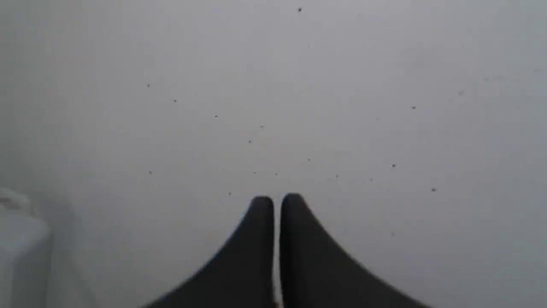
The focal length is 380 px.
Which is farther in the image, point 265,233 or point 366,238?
point 366,238

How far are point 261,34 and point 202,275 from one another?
0.494ft

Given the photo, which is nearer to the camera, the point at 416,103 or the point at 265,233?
the point at 265,233

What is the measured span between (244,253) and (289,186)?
0.449ft

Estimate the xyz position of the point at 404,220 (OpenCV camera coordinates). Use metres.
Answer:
(0.074, 0.048, 0.211)

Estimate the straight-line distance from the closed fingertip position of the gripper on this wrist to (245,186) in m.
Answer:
0.10

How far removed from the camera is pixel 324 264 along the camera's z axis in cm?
7.7

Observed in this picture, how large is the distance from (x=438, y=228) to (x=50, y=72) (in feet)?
0.77

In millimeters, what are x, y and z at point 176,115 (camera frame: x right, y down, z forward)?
(-52, -9, 219)

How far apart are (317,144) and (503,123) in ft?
0.30

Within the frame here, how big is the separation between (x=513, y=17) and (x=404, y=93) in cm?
5.9

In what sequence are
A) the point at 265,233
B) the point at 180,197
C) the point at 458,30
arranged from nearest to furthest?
the point at 265,233 → the point at 458,30 → the point at 180,197

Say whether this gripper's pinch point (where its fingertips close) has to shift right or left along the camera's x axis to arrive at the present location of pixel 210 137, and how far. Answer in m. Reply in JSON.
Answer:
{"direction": "left", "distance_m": 0.035}

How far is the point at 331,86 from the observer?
0.659ft

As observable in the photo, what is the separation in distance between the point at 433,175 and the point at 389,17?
3.31 inches

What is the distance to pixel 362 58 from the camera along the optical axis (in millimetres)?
196

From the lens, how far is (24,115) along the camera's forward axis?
23.4 cm

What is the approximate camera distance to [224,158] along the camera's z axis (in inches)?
8.65

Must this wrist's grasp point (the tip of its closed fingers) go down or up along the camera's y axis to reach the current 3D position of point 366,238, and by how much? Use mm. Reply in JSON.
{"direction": "down", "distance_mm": 30}

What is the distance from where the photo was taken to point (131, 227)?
240 mm

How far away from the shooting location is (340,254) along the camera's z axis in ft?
0.27

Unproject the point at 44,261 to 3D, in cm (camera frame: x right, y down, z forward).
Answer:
(-14.0, 8.1, 24.2)

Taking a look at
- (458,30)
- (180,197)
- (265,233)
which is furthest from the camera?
(180,197)

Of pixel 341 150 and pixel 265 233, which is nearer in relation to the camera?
pixel 265 233

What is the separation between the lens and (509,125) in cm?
19.1

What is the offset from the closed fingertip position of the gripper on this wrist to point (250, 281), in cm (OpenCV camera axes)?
(-0.5, -0.2, -5.2)

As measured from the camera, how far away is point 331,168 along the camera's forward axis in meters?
0.21
